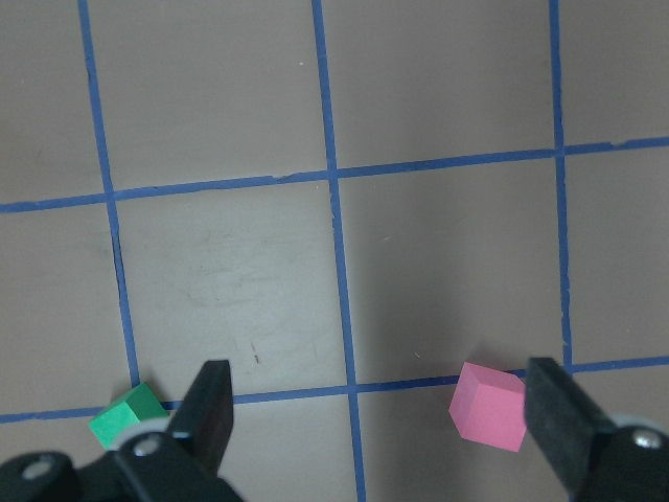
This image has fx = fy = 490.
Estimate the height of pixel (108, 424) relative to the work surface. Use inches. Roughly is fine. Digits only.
2
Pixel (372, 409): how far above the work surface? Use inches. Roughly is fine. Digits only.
0
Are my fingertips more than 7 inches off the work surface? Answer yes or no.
Yes.
